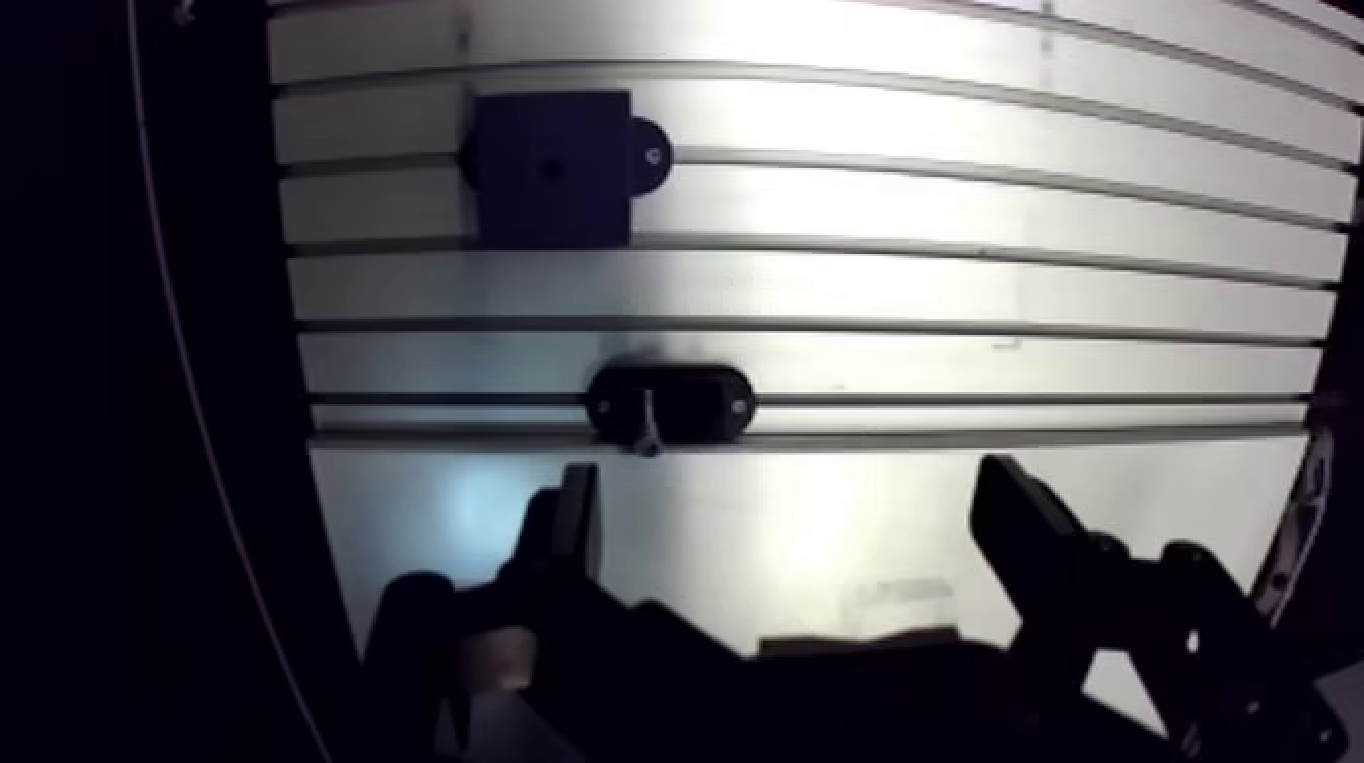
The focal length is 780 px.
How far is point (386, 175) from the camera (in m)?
0.425
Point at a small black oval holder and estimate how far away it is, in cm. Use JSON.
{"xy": [670, 400], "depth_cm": 47.3}
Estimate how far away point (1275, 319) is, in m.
0.466
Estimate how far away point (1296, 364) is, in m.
0.481
